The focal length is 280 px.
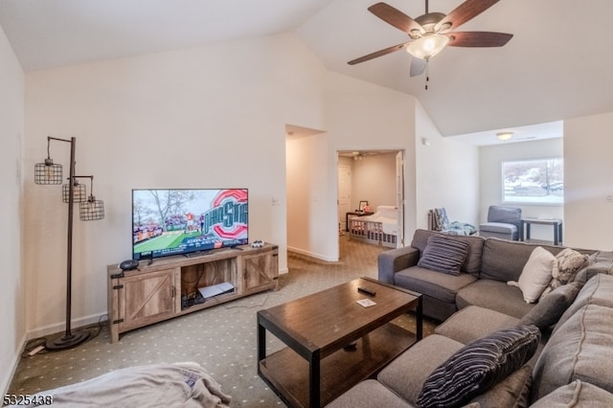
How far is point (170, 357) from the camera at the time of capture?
2268 mm

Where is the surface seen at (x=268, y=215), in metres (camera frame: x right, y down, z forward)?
(-0.58, 0.17, 4.25)

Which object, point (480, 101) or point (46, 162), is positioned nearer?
point (46, 162)

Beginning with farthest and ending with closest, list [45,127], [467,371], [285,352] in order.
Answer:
[45,127]
[285,352]
[467,371]

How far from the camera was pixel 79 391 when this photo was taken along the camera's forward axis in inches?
47.1

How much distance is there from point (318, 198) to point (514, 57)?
354 centimetres

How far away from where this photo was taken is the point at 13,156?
2.20 meters

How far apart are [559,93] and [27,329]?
6.85m

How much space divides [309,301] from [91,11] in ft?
8.89

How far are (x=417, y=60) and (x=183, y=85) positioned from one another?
8.93 feet

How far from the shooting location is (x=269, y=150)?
4.23 m

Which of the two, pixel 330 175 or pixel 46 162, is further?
pixel 330 175

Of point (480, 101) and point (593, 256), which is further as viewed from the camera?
point (480, 101)

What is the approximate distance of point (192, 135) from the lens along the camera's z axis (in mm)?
3459

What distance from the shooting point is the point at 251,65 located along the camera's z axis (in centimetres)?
399

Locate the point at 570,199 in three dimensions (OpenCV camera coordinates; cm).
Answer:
(411, -7, 430)

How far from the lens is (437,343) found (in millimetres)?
1661

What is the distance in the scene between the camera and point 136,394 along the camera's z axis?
120cm

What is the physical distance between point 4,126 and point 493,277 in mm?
4274

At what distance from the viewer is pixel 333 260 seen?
5168mm

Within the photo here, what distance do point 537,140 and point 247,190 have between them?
6811 millimetres

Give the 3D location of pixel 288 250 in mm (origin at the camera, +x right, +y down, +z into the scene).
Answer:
(-389, 1020, 6066)

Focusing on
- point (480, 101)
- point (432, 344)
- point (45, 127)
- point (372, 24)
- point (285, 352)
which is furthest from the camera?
point (480, 101)
